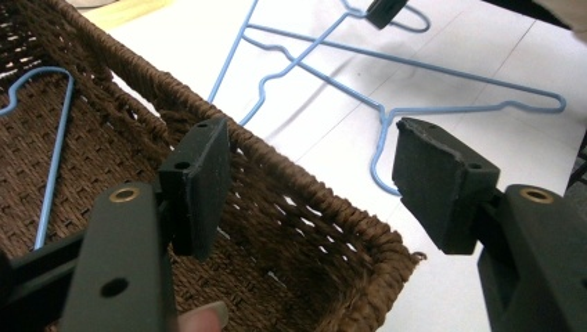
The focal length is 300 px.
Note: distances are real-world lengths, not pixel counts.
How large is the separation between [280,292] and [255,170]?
104 mm

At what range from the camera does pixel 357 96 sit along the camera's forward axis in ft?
1.063

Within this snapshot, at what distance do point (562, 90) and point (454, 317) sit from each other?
1.079 ft

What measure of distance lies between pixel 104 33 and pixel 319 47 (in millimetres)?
253

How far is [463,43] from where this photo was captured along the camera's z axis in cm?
40.5

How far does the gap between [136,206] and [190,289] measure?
0.150m

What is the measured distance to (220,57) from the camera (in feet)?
1.145

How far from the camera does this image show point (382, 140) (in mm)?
289

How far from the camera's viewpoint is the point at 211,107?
0.144m

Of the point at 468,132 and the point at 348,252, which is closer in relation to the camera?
the point at 348,252

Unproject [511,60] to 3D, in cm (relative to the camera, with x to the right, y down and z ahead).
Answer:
(28.5, -13.9, 38.9)

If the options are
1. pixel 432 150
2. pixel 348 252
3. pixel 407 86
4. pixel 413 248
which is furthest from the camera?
pixel 407 86

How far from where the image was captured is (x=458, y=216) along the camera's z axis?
8.1 cm

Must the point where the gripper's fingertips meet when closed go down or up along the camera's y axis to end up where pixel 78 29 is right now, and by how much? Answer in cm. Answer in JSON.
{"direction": "up", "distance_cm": 8.2}

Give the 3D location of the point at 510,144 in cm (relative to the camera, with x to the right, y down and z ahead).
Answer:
(21.9, -2.2, 30.2)

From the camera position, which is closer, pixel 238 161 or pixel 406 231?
pixel 238 161

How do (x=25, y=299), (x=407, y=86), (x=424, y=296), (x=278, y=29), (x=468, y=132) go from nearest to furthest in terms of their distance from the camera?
(x=25, y=299), (x=424, y=296), (x=468, y=132), (x=407, y=86), (x=278, y=29)

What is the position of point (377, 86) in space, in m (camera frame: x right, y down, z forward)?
(0.095, -0.091, 0.341)

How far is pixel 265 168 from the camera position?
0.130 metres

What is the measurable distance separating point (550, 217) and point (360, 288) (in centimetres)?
6.5

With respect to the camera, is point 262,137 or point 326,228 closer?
point 326,228

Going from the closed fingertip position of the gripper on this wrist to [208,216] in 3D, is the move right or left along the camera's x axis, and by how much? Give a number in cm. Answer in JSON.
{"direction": "left", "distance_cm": 2.9}

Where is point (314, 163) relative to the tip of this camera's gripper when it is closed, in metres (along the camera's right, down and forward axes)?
(0.014, 0.003, 0.162)

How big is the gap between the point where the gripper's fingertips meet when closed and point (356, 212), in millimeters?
29

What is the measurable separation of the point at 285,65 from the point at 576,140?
0.320m

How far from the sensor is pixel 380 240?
0.105 meters

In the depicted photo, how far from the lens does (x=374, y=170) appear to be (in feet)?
0.877
